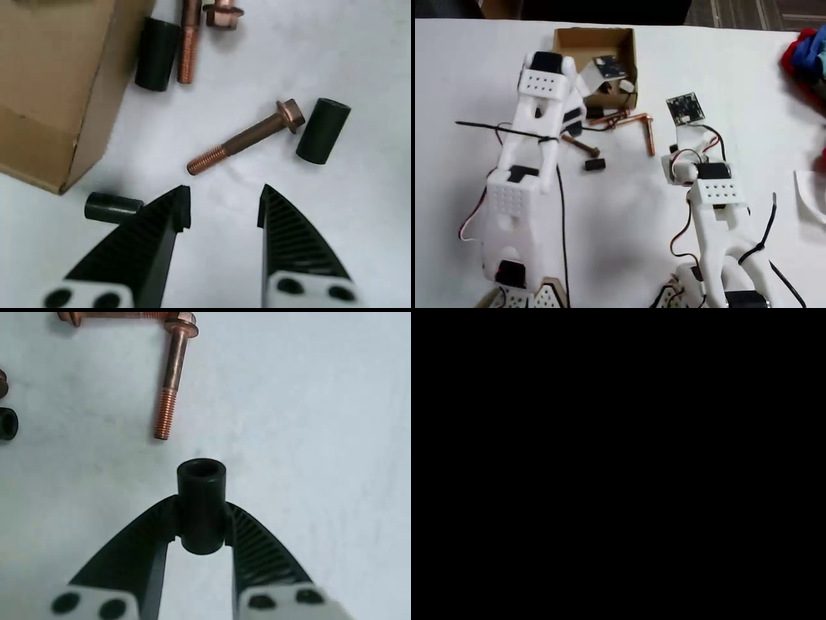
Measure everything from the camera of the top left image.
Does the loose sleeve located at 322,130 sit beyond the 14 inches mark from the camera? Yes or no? No.
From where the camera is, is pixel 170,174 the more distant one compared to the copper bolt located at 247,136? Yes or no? Yes.
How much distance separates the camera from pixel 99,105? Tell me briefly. Along the camera's viewing axis, pixel 99,105 is 0.155 meters out.
